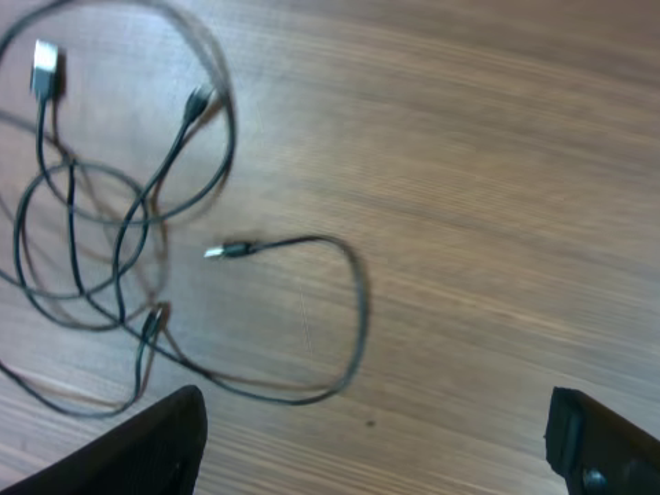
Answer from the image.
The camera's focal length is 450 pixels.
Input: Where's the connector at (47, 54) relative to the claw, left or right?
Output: left
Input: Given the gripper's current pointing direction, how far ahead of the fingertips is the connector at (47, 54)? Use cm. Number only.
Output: 23.3
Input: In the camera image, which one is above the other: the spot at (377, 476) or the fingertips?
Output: the fingertips
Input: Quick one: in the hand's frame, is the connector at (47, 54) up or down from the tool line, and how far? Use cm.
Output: 6.6 up
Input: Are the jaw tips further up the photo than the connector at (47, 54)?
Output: no
